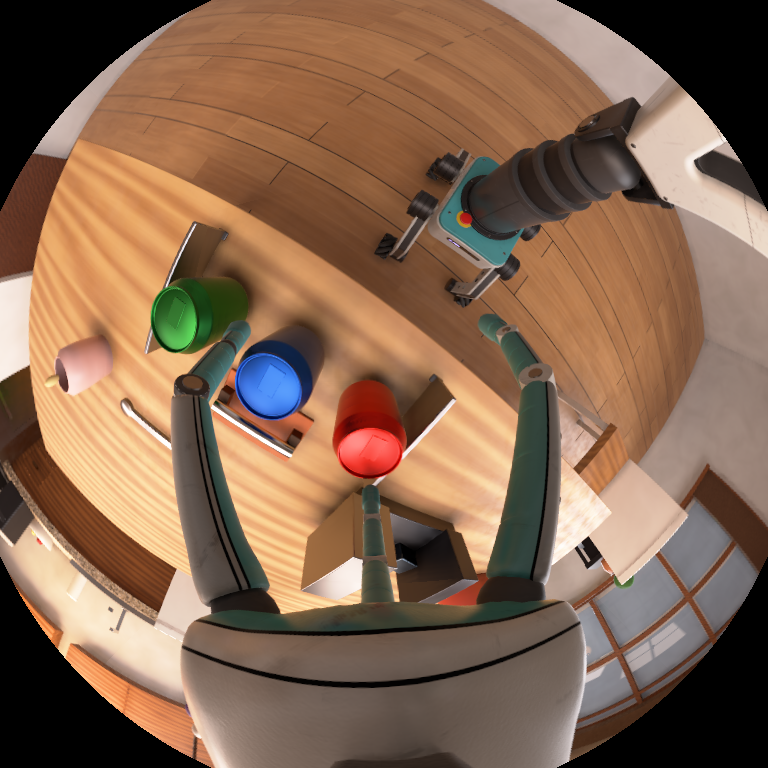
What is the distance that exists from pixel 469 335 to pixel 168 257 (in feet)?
3.549

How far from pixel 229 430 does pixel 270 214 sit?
94.2 centimetres

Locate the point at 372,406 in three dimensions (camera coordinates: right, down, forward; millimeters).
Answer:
(-10, 19, 215)

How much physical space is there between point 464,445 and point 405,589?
27.6cm

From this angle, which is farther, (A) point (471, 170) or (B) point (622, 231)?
(B) point (622, 231)

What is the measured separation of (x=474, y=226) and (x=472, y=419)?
0.518m

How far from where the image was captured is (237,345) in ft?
0.404

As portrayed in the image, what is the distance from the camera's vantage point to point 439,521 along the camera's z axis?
0.385m

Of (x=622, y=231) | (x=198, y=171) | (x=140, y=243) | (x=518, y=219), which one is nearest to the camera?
(x=140, y=243)

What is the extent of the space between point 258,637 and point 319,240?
1.069 m

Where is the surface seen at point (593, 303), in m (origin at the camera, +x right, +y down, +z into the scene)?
(1.192, -0.458, 1.045)

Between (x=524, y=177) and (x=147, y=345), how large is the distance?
1.992ft

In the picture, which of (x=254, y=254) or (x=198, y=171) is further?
(x=198, y=171)

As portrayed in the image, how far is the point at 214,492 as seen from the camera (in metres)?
0.047

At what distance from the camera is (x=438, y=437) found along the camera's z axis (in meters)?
0.324

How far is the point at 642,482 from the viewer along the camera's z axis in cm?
75.2

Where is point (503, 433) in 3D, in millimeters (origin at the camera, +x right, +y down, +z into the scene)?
(172, 71, 334)

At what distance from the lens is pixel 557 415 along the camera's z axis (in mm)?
66

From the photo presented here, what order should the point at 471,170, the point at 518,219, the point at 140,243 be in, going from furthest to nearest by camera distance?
the point at 471,170
the point at 518,219
the point at 140,243

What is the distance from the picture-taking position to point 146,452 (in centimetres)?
30.0

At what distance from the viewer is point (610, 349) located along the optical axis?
1.165 metres

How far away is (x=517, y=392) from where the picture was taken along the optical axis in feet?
3.953

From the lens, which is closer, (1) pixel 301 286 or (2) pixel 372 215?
(1) pixel 301 286
